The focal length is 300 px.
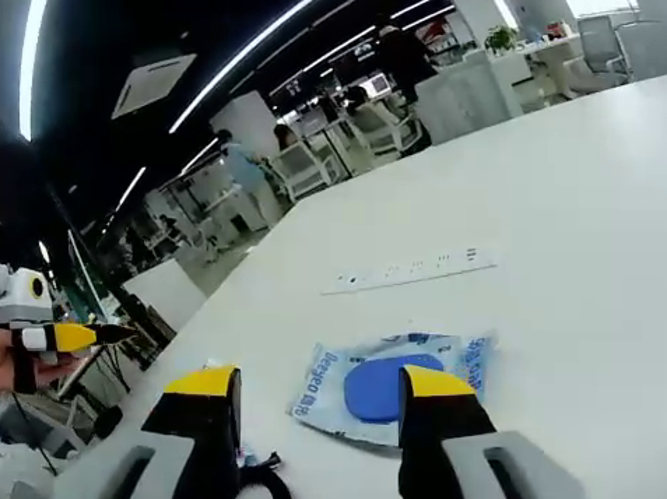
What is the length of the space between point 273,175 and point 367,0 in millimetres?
3805

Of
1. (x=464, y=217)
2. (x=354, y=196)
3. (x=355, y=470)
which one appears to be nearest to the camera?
(x=355, y=470)

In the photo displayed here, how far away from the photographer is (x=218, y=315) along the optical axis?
66.4 centimetres

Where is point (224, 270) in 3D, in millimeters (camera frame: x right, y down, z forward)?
(-1478, 295, 3833)

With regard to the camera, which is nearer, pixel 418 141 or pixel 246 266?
pixel 246 266

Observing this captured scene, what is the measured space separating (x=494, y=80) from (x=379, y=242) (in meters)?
1.163

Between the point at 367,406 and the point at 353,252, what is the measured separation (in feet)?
1.155

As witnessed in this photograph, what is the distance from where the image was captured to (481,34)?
3.722m

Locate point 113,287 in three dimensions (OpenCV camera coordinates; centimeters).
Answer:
(-61.2, 11.5, 65.9)

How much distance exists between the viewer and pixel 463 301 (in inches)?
12.59

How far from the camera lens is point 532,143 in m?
0.517

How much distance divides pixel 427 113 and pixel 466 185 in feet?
3.350

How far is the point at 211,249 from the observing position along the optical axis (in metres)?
4.635

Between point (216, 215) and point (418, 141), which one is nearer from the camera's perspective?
point (418, 141)

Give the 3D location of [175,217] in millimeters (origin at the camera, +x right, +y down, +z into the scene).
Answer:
(-2877, -572, 4833)

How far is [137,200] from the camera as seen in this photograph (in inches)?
176.53

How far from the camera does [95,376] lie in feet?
4.269

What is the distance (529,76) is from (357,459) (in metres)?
5.707

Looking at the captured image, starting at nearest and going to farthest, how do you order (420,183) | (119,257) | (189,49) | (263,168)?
(420,183) → (189,49) → (263,168) → (119,257)

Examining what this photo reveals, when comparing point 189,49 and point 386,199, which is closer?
point 386,199

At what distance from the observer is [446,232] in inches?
17.82

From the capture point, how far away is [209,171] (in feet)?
16.323

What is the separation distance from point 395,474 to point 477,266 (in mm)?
266
